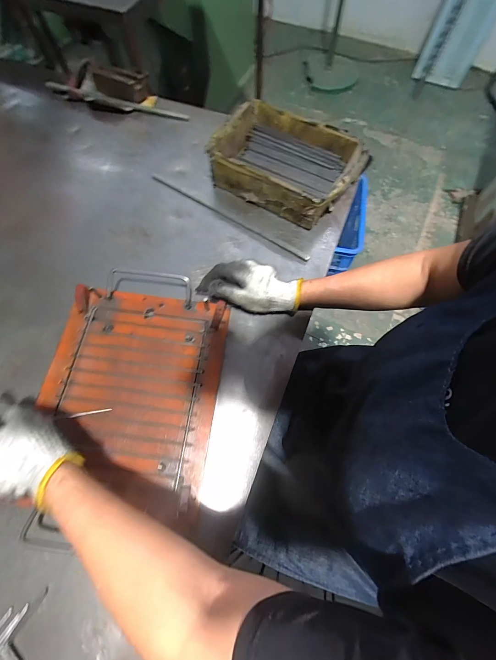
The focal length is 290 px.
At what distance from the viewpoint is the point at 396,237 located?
53.71 inches

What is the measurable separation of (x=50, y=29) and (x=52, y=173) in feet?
5.416

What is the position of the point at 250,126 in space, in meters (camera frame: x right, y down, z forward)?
(0.004, -0.416, 0.583)

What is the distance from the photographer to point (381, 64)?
1.789 metres

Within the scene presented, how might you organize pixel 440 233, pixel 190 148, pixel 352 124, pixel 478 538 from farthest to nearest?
pixel 352 124, pixel 440 233, pixel 190 148, pixel 478 538

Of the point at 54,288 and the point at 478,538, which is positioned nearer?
the point at 478,538

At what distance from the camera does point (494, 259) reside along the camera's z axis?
0.889ft

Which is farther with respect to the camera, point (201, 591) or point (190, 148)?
point (190, 148)

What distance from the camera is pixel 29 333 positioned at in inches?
17.99

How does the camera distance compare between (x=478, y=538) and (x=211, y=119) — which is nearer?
(x=478, y=538)

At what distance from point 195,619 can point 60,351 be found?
0.374m

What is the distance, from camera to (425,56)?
156.5 cm

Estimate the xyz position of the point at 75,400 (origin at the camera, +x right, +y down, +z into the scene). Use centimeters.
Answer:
(-24.0, 9.8, 39.8)

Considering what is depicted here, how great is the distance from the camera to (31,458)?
0.286 meters

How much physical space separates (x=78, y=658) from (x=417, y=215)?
1788 millimetres

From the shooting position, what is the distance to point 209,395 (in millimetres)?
412

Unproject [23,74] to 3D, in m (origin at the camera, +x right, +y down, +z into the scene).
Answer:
(-0.600, -0.683, 0.764)

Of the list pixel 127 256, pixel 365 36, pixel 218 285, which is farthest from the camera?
pixel 365 36

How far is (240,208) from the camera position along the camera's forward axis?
21.92 inches

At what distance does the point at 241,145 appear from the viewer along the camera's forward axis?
592 mm

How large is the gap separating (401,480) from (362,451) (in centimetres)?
5.0

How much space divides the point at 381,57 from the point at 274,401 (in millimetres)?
2421

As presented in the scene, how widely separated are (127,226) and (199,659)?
0.572m
